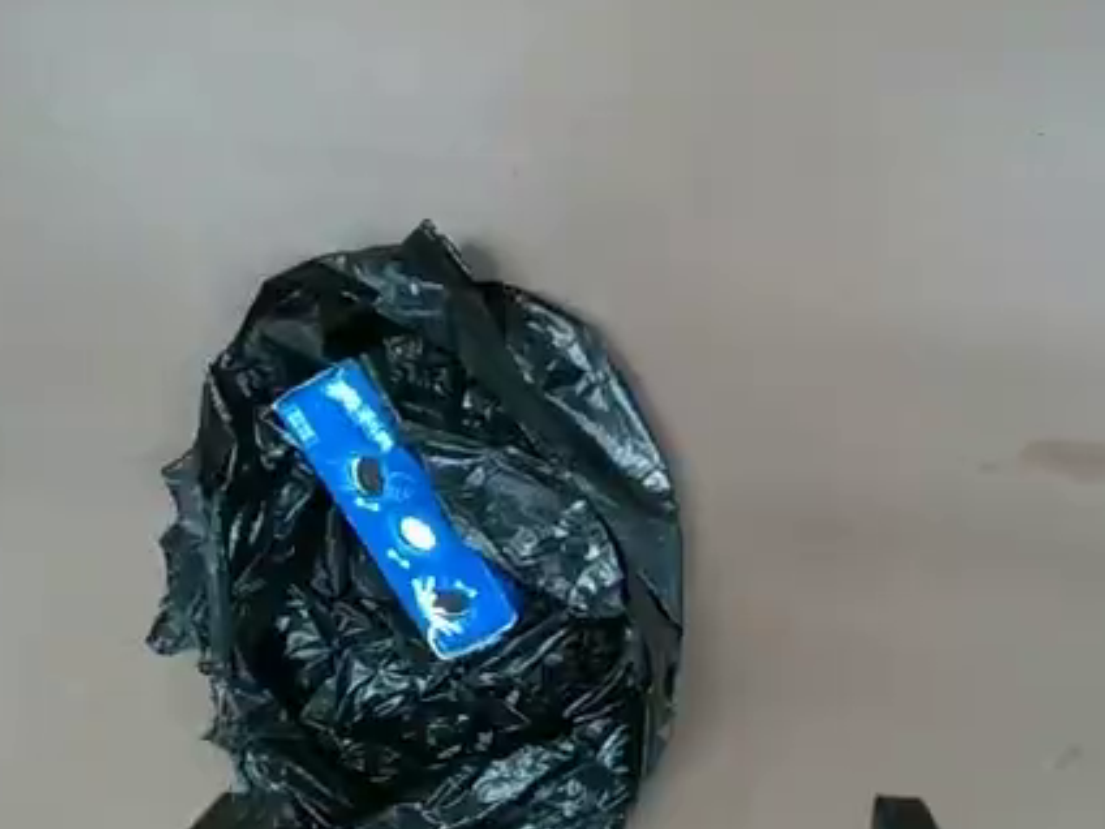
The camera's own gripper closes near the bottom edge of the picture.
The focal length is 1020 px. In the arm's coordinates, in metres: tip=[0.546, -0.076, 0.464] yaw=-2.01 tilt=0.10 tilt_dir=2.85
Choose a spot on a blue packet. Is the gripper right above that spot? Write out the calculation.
Blue packet: at (342, 423)
Going straight down, the gripper lands at: (620, 403)
Offset right in the picture ≈ -0.150 m
Offset up in the picture ≈ -0.007 m
Picture right, in the arm's axes = (cos(yaw), sin(yaw)) = (cos(-2.01), sin(-2.01)) = (-0.425, -0.905)
Picture up, in the arm's axes = (-sin(yaw), cos(yaw)) = (0.905, -0.425)
Move = offset right × picture right + offset up × picture up = -0.150 × (-0.425, -0.905) + (-0.007) × (0.905, -0.425) = (0.057, 0.139) m
Goal = tip + move = (0.546, -0.076) + (0.057, 0.139) = (0.603, 0.063) m
Distance to move = √(0.057² + 0.139²) = 0.150 m
Lined up (within 0.02 m)? 0.150 ≥ 0.02, so no
